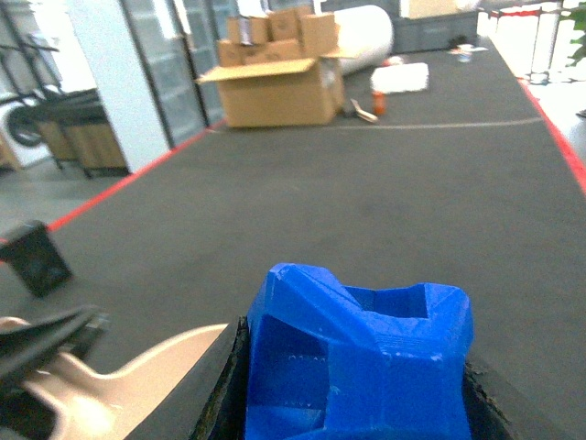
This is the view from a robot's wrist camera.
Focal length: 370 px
1. I need to know which of pixel (496, 269) and pixel (324, 294) is farther from the camera.
pixel (496, 269)
2. Looking at this photo, what's the depth of pixel (353, 233)?
29.5 inches
3. Looking at this photo, what's the depth of pixel (324, 57)?
52.3 inches
4. How far is it from pixel (324, 57) over to pixel (496, 269)?
40.5 inches
5. Range to pixel (563, 410)?
15.5 inches
